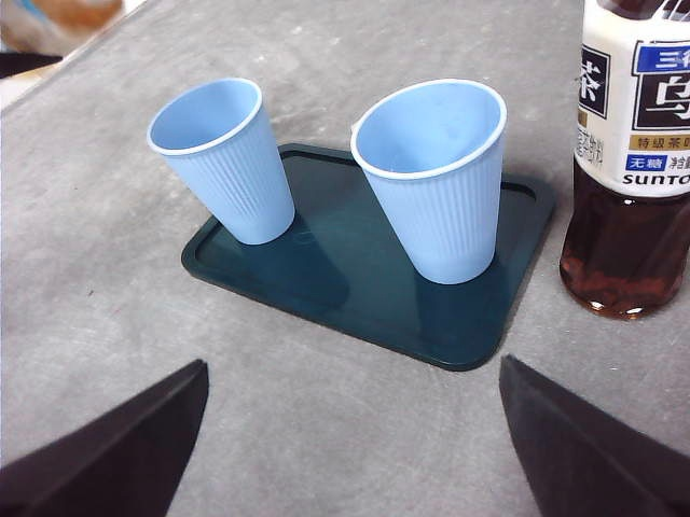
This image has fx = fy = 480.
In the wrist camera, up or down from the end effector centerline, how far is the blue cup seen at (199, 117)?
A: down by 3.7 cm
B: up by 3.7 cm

B

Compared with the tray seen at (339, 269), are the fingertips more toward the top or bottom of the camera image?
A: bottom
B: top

A

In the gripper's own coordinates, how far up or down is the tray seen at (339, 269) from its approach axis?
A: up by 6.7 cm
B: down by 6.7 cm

B

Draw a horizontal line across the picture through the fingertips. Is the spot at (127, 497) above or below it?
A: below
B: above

A

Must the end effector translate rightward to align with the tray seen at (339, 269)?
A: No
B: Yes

A

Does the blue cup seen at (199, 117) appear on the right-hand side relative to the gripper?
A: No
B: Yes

A

